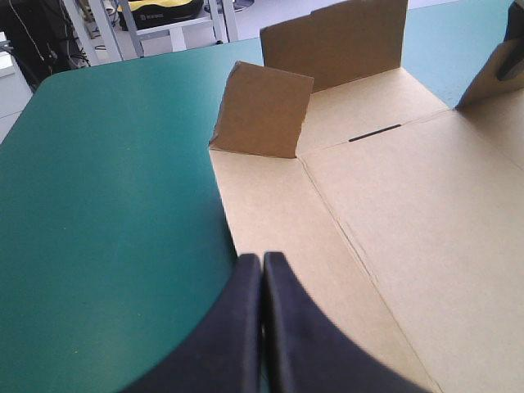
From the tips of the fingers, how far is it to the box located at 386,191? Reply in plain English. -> Distance from the claw tips to the box located at 386,191 is estimated at 10.8 inches.
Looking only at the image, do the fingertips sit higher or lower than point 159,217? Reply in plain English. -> The fingertips are lower in the image.
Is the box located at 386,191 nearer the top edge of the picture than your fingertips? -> Yes.
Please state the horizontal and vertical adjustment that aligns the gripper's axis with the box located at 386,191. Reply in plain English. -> In the gripper frame, pointing the fingers straight at the box located at 386,191 calls for a shift of 4.6 inches right and 2.8 inches down.
